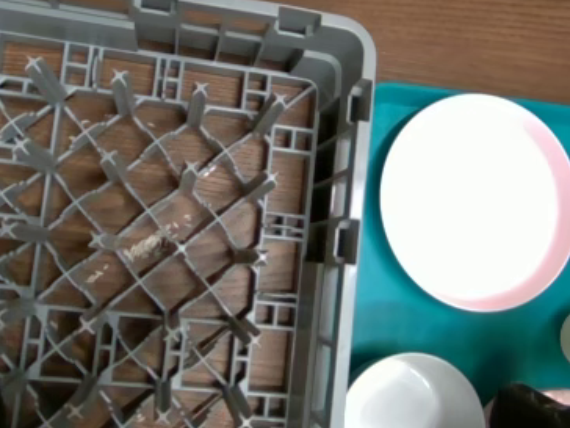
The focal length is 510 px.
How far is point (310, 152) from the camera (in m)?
0.414
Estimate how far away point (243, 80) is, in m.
0.414
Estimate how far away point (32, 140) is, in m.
0.392
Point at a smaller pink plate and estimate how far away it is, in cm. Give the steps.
Location: (478, 187)
Endpoints: (479, 94), (479, 311)
Size in pixels = 311 - 94 = 217 px
Physical size: about 18.5 cm
Depth = focal length * physical size / size in pixels = 510 * 18.5 / 217 = 43.5 cm
